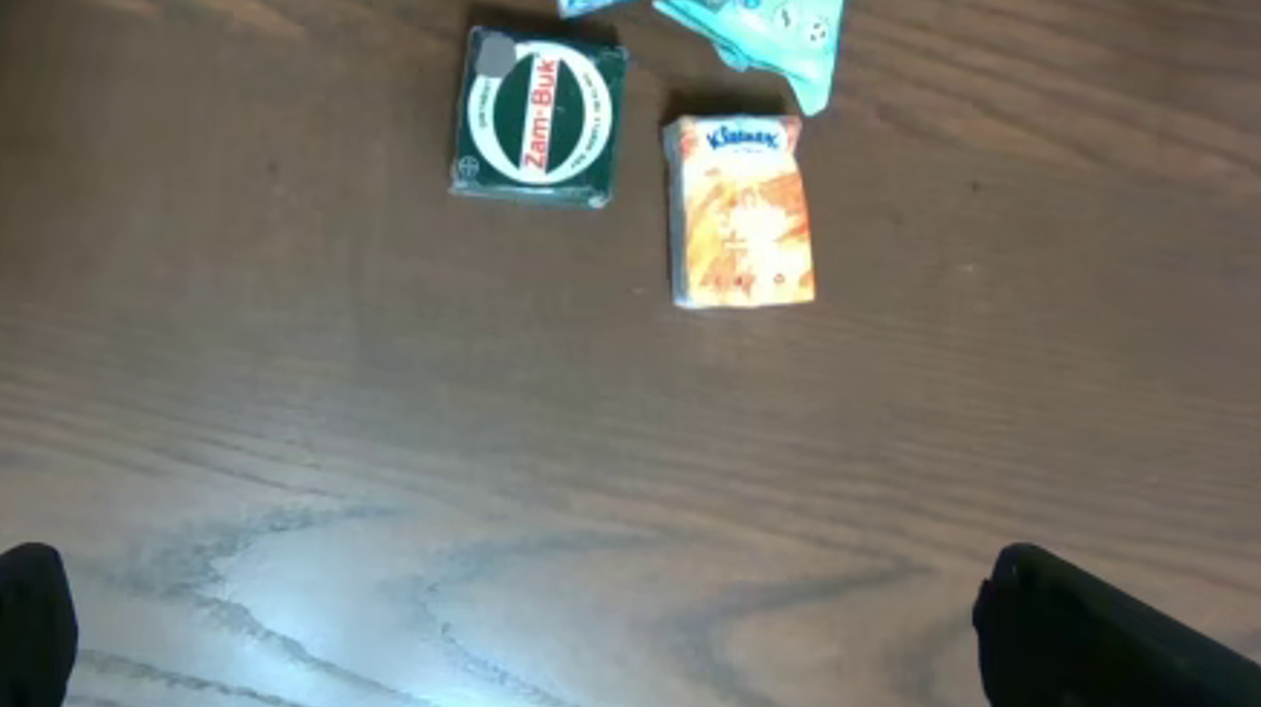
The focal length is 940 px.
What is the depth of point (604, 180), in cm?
36.4
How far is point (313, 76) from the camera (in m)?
0.378
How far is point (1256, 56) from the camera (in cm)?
41.8
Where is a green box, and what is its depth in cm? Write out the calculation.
Location: (546, 82)
Opposite edges: (529, 200), (549, 39)
Size in the image = sqrt((549 - 529)^2 + (200 - 39)^2) = 162 px
True size: about 6.3 cm
Depth = focal length * true size / size in the image = 940 * 6.3 / 162 = 36.6 cm
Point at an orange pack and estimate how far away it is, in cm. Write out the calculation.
Location: (737, 191)
Opposite edges: (733, 116), (744, 303)
Size in the image = sqrt((744 - 733)^2 + (303 - 116)^2) = 187 px
True size: about 7.2 cm
Depth = focal length * true size / size in the image = 940 * 7.2 / 187 = 36.2 cm
